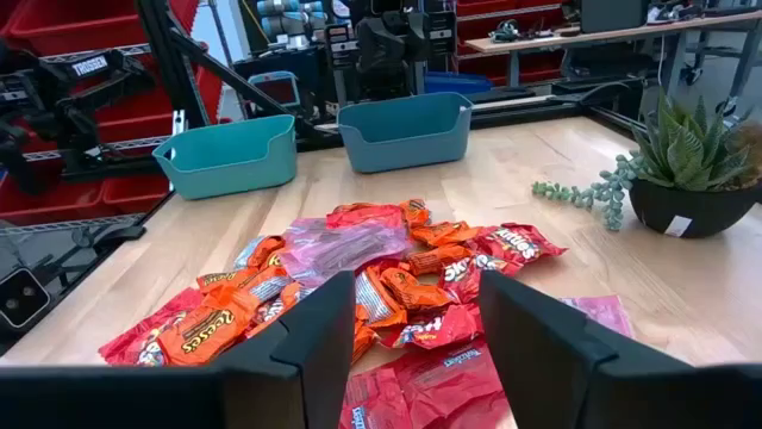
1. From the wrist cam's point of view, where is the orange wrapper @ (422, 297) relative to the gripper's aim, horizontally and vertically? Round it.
right by 2 cm, down by 10 cm
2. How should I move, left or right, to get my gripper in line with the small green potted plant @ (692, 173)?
right
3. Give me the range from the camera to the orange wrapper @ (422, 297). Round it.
29 cm
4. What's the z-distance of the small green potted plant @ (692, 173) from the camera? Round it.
31 cm
